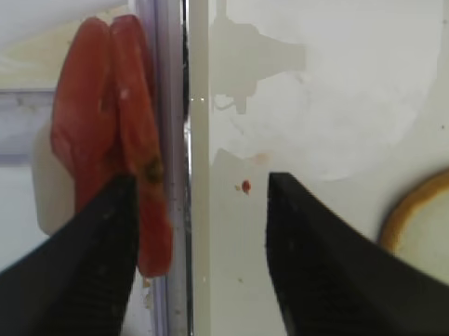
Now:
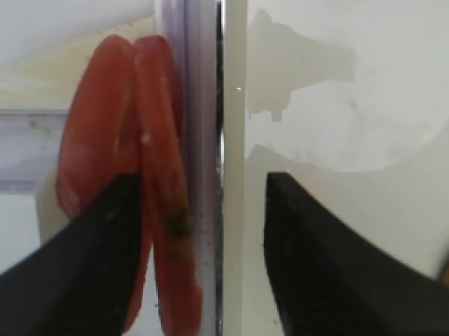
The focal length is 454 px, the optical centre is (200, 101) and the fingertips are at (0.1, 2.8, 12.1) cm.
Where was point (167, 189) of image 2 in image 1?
[142, 134]
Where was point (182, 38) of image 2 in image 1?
[153, 26]
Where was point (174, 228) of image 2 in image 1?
[147, 174]
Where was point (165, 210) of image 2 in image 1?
[140, 156]
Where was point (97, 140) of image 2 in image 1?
[83, 99]
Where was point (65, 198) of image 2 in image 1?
[58, 146]
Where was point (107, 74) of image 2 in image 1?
[90, 46]
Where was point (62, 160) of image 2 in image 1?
[55, 115]
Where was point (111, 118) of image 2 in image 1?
[95, 81]
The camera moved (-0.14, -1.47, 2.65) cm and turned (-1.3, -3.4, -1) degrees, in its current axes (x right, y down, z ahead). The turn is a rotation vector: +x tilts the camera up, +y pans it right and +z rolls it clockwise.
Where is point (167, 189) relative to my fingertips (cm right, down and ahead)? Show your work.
In image 1: (142, 134)
Lens distortion: small
Corrected for the turn = (142, 134) rotated by (1.3, 3.4, 1) degrees = (169, 123)
Parallax in y = 123 - 189 = -66 px
Pixels from centre = 123 - 101 = 22 px
Depth = (focal length * move down - pixels from centre * move ahead) / parallax = (454 * (-1.47) - 22 * 2.65) / (-66) = (-667.38 - 58.3) / (-66) = -725.68 / (-66) = 11.0 cm
Right of the camera = (x - centre x) * depth / focal length = (167 - 200) * 11.0 / 454 = -0.8 cm
Down from the camera = (y - centre y) * depth / focal length = (189 - 101) * 11.0 / 454 = 2.1 cm
Offset = (right, down, depth) - fingertips = (-0.8, 2.1, 11.0) - (0.1, 2.8, 12.1) = (-0.9, -0.7, -1.1) cm
Would closing now pinch that exact spot? maybe
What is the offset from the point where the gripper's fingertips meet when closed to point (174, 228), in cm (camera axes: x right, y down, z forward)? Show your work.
In image 1: (147, 174)
Lens distortion: small
Corrected for the turn = (147, 174) rotated by (1.3, 3.4, 1) degrees = (173, 162)
Parallax in y = 162 - 228 = -66 px
Pixels from centre = 162 - 101 = 61 px
Depth = (focal length * move down - pixels from centre * move ahead) / parallax = (454 * (-1.47) - 61 * 2.65) / (-66) = (-667.38 - 161.65) / (-66) = -829.03 / (-66) = 12.6 cm
Right of the camera = (x - centre x) * depth / focal length = (174 - 200) * 12.6 / 454 = -0.7 cm
Down from the camera = (y - centre y) * depth / focal length = (228 - 101) * 12.6 / 454 = 3.5 cm
Offset = (right, down, depth) - fingertips = (-0.7, 3.5, 12.6) - (0.1, 2.8, 12.1) = (-0.8, 0.7, 0.5) cm
Would closing now pinch that exact spot? yes
